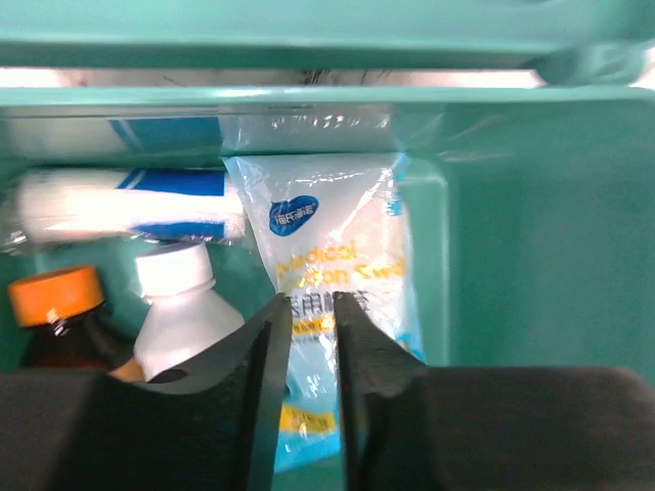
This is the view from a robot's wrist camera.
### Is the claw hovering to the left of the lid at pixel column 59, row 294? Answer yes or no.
no

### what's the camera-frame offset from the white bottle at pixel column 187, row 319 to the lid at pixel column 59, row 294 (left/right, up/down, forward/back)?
5 centimeters left, then 1 centimeter up, then 1 centimeter back

